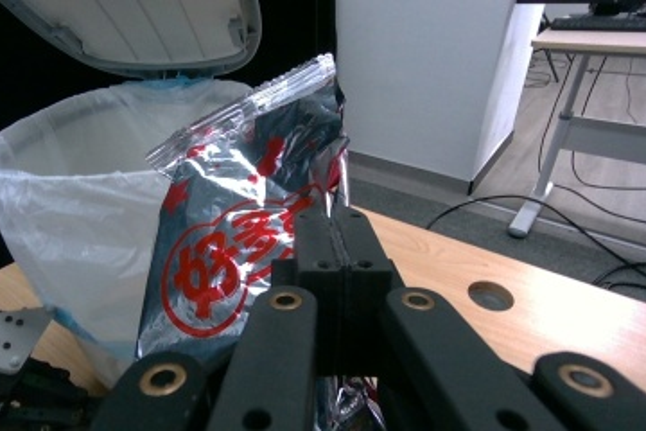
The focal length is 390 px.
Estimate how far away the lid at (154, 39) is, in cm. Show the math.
True span ~ 18.1 cm
Edge pixels: (47, 39), (259, 39)
Span in the image = 259 - 47 = 212 px
Distance = focal length * true span / span in the image = 390 * 18.1 / 212 = 33.3 cm
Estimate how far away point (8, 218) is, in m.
0.223
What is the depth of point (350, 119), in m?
2.016
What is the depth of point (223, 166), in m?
0.144
